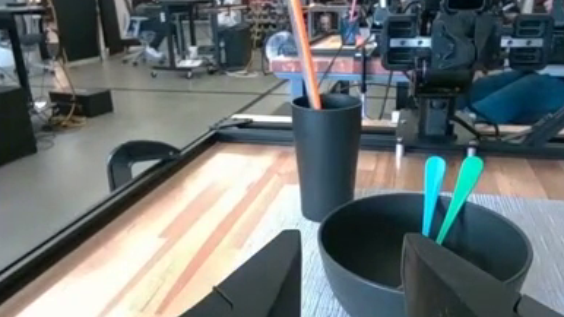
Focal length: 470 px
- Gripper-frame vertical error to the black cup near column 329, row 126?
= 0.063 m down
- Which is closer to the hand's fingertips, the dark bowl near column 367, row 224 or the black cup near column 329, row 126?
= dark bowl
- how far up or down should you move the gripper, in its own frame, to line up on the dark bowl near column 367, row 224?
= 0.124 m down
